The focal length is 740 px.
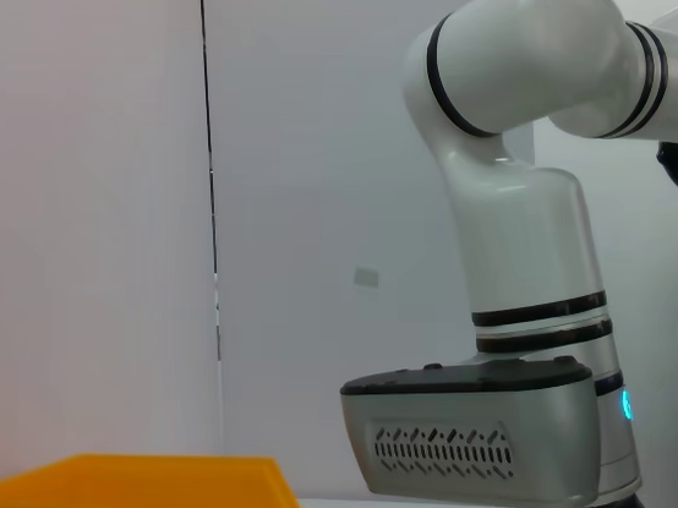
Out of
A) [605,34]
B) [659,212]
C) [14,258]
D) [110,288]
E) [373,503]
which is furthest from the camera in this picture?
[659,212]

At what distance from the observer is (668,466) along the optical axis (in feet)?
7.581

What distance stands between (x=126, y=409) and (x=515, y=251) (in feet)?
1.703

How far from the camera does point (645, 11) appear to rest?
2.424 metres

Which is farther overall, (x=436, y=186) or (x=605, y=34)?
(x=436, y=186)

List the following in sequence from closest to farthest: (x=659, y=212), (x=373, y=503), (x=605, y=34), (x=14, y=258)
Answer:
(x=605, y=34) → (x=14, y=258) → (x=373, y=503) → (x=659, y=212)

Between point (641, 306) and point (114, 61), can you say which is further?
point (641, 306)

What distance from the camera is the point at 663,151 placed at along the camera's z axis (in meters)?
2.044

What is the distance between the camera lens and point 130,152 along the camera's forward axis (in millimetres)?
796

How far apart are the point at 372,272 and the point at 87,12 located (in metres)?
0.409

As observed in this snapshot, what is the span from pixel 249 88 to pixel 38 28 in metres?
0.296

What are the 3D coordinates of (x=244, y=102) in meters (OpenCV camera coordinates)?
(-0.118, -0.189, 0.937)

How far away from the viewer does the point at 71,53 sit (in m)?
0.724

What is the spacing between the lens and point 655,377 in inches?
92.10

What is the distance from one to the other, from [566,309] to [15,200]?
0.481 metres

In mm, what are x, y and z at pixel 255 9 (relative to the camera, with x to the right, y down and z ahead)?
(-103, -303, 934)

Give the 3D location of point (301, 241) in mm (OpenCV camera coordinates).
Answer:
(-46, -15, 910)

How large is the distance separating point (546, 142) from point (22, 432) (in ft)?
6.930

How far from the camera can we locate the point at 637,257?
2.365m

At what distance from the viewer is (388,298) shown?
0.876 metres

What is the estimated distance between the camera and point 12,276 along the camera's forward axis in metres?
0.633

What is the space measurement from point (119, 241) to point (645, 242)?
1.987 meters

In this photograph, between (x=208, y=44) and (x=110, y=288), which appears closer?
(x=110, y=288)
